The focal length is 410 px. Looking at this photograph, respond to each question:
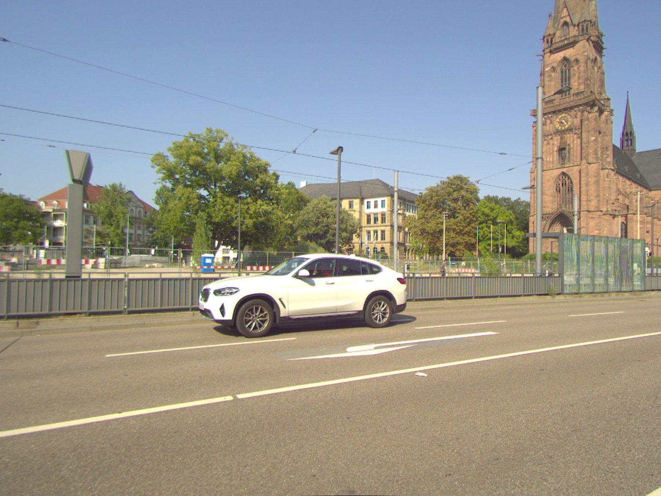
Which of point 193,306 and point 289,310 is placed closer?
point 289,310

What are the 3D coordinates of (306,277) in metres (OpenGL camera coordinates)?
(-0.49, -0.59, -8.46)

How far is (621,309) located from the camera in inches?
498

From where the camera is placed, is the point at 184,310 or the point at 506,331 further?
the point at 184,310

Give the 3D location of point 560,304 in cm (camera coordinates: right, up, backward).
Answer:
(841, -199, -1438)

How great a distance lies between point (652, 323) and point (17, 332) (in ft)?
45.6

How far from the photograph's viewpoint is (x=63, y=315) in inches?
358

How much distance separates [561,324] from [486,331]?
236 cm

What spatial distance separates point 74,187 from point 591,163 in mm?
87962

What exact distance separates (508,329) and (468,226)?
72702 mm

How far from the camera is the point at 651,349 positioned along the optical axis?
21.4 ft

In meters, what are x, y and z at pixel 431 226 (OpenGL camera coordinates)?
(19.71, 3.98, -78.39)

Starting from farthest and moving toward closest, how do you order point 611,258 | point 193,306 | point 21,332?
point 611,258 → point 193,306 → point 21,332

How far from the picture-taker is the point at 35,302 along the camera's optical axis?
898 centimetres

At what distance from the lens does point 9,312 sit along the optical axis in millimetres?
8750

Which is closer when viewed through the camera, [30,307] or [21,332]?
[21,332]

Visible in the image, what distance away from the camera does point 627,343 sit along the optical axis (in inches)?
271

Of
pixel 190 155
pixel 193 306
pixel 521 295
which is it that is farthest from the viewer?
pixel 190 155

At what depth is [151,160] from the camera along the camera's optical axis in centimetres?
6146

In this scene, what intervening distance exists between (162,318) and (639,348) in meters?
9.54

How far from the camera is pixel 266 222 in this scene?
64.6 m

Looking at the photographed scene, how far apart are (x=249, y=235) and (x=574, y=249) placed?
52.9m

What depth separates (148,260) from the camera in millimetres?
75619
